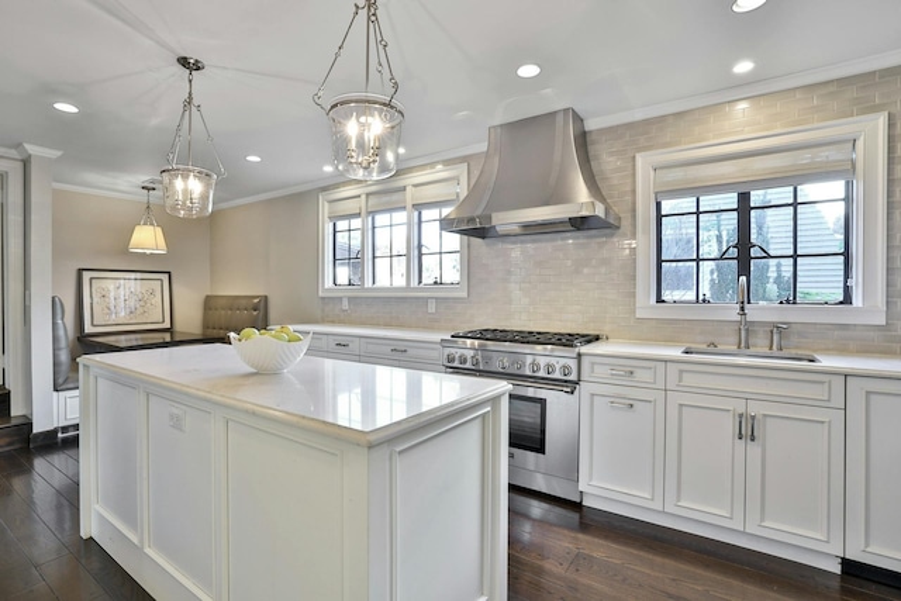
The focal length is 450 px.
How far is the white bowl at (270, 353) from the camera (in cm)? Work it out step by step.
Edges: (230, 342), (310, 341)
Physical size ≈ 31.9 cm
Apparent size = √((310 − 230)² + (342 − 341)²) = 80 px
Distance = focal length × physical size / apparent size = 450 × 31.9 / 80 = 179.4 cm
